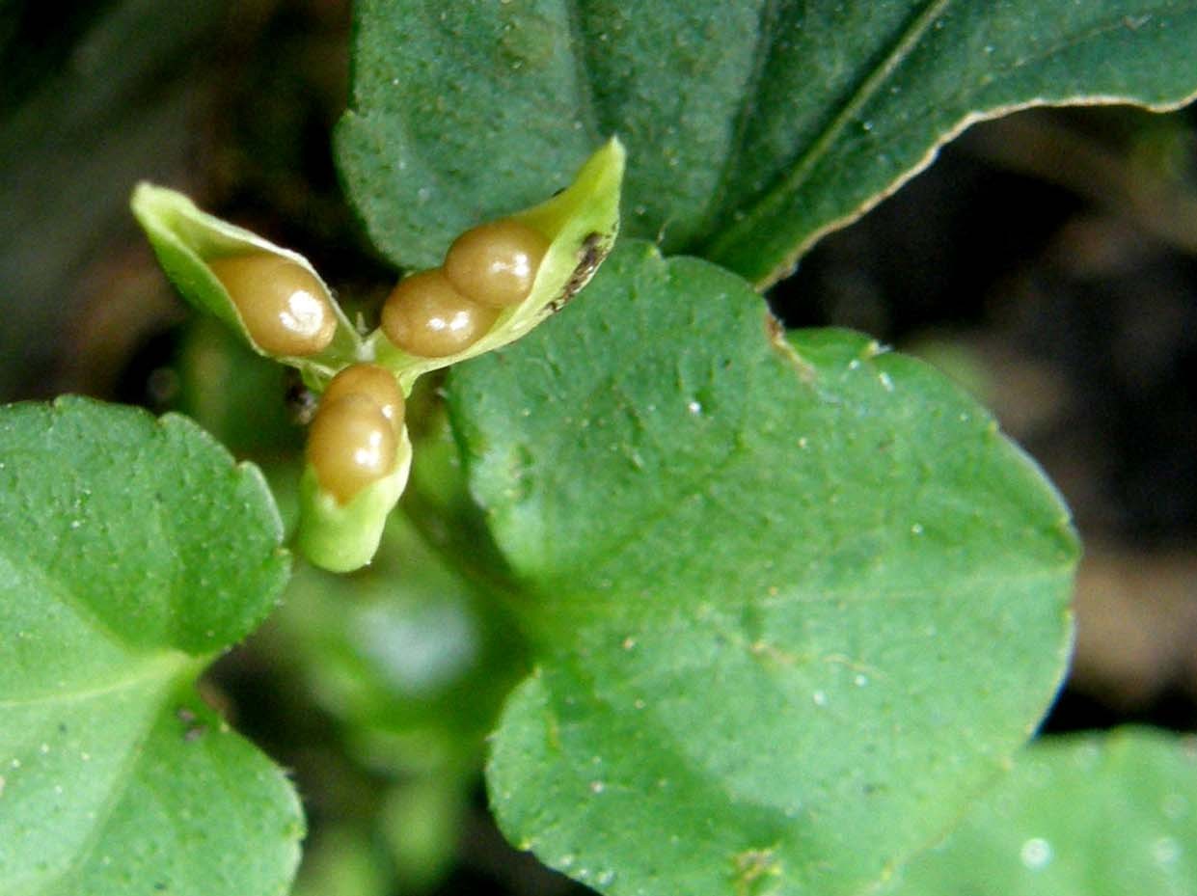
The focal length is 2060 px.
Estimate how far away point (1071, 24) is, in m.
0.046
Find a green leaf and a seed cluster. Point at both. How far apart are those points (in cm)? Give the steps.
Green leaf: pixel (750, 591), depth ≈ 4.8 cm
Seed cluster: pixel (465, 289), depth ≈ 3.9 cm
Difference across the image ≈ 0.9 cm
Depth difference = 4.8 − 3.9 = 0.9 cm
Distance = √(difference across the image² + depth difference²) = √(0.9² + 0.9²) = 1.3 cm
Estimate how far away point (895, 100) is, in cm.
4.7
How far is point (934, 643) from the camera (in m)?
0.048
